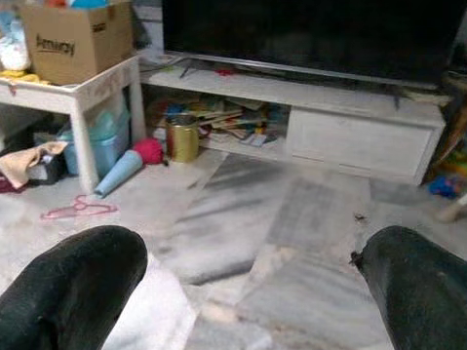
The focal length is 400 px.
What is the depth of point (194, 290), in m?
1.067
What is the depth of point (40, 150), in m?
1.384
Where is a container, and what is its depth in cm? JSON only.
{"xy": [182, 134], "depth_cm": 155.0}
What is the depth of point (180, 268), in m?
1.130
